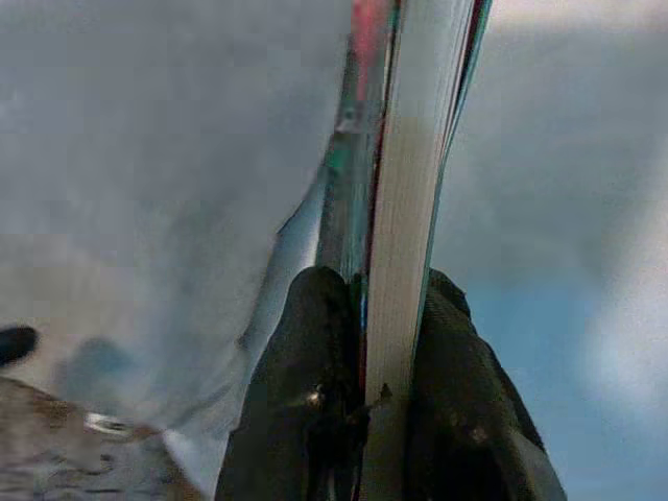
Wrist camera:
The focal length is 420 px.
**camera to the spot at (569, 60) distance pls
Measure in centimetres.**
Around 23.2 cm.

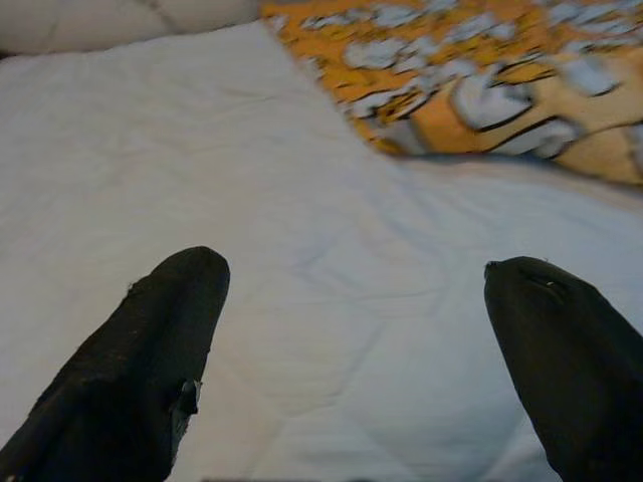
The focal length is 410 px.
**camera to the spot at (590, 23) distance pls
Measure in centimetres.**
Around 87.1 cm.

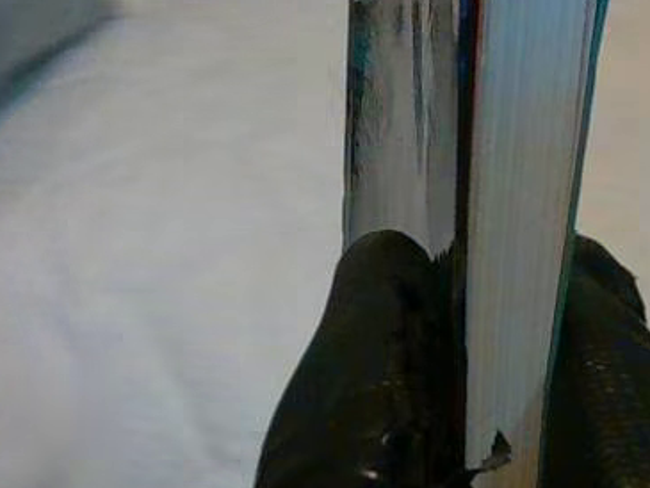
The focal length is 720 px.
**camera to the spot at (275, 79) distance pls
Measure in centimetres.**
Around 51.2 cm.

